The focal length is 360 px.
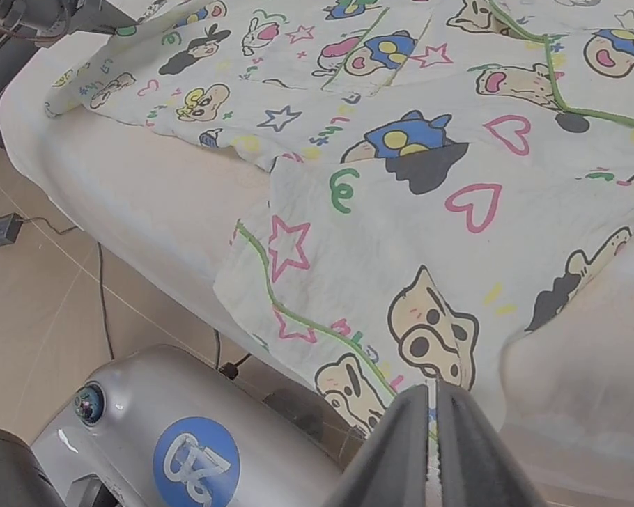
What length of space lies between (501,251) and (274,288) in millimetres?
101

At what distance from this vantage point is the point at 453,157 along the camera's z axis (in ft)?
0.491

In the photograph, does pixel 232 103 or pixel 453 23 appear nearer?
pixel 453 23

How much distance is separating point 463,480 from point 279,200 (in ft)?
0.448

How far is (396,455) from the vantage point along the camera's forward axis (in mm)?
68

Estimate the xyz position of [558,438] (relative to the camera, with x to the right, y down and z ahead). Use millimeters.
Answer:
(90, 78, 115)

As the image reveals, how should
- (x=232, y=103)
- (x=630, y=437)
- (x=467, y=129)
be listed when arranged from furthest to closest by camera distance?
1. (x=232, y=103)
2. (x=467, y=129)
3. (x=630, y=437)

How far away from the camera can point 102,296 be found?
845 millimetres

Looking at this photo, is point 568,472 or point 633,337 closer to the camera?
point 633,337

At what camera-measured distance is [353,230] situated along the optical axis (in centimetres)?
16.0

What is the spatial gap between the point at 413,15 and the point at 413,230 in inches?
6.45

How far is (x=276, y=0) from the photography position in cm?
27.8

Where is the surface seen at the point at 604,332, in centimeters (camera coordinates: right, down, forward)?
(10.4, 3.4, 10.6)

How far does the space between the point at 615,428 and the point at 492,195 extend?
108 mm

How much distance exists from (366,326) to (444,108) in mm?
112

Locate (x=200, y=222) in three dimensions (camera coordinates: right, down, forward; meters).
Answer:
(-0.066, -0.016, 0.207)

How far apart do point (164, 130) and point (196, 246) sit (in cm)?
9.9

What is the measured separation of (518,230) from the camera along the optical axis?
130 mm

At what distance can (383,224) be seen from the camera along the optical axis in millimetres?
156

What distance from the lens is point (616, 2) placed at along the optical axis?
0.158 meters

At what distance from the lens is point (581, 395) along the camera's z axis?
106 mm

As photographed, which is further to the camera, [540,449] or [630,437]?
[540,449]

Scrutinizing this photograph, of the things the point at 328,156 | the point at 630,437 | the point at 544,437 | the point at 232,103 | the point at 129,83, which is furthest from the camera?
the point at 129,83
